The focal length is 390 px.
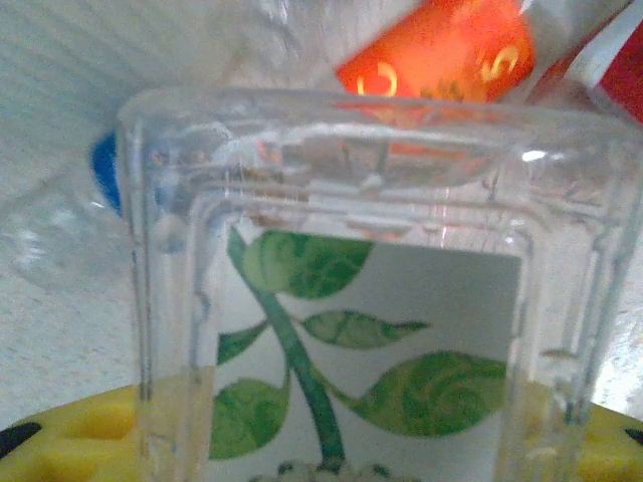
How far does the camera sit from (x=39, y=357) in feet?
0.897

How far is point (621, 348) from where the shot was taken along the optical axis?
186mm

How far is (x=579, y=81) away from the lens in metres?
0.148

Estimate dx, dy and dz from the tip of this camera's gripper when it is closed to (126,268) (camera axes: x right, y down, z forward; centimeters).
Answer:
(-13.3, -1.5, 16.9)

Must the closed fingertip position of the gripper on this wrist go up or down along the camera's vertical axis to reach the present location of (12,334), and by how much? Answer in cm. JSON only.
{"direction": "down", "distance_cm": 3.5}

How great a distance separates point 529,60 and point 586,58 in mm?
26

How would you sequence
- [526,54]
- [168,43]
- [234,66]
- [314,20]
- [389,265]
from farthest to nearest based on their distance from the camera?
1. [234,66]
2. [314,20]
3. [168,43]
4. [526,54]
5. [389,265]

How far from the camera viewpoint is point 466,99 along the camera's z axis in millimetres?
174

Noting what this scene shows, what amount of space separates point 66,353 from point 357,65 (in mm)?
265

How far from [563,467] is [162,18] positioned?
226mm

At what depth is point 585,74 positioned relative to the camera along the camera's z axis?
0.478 ft

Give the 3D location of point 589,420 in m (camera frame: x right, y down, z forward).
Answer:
(0.045, 0.030, 0.064)

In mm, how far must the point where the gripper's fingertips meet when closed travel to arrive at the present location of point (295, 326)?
63

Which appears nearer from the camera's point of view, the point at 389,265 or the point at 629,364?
the point at 389,265

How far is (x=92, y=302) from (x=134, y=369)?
0.202 ft

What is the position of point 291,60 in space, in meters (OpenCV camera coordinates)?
(-0.018, -0.112, 0.242)

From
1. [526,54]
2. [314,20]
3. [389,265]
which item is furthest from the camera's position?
[314,20]

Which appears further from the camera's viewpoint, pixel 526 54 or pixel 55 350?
pixel 55 350

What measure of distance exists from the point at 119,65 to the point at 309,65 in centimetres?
10.8

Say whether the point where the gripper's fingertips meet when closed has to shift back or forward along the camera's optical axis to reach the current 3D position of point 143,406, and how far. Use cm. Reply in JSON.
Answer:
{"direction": "back", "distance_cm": 2.5}

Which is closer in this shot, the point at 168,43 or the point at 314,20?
the point at 168,43

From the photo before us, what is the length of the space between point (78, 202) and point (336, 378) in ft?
0.710

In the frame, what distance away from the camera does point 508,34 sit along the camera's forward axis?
6.38 inches

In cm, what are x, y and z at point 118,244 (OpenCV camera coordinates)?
(-11.6, 0.2, 22.1)

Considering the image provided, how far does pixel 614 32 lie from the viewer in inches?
5.74

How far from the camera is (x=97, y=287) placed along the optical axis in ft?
0.876

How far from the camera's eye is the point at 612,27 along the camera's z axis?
0.486 ft
